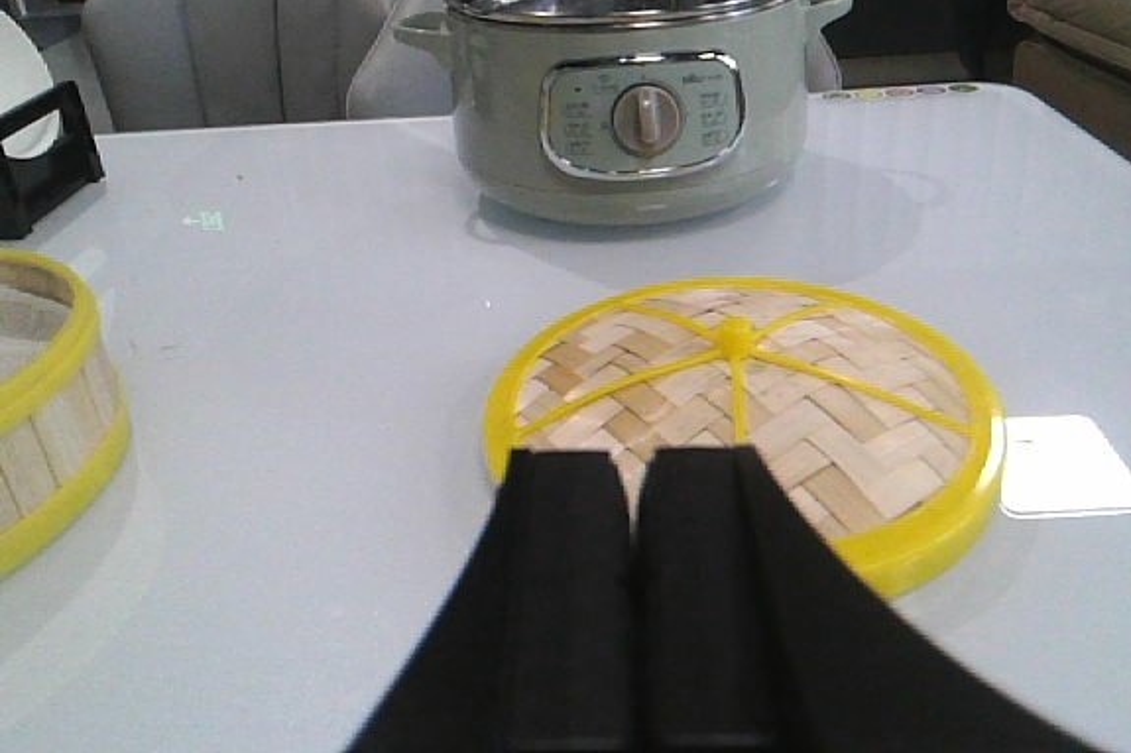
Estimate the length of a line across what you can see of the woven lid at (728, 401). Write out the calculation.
Real span ≈ 21.3 cm
Edges: (533, 341), (995, 483)
Span in pixels = √((995 − 533)² + (483 − 341)²) = 483 px
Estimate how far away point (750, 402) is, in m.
0.384
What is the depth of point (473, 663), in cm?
7.9
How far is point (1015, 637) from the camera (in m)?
0.321
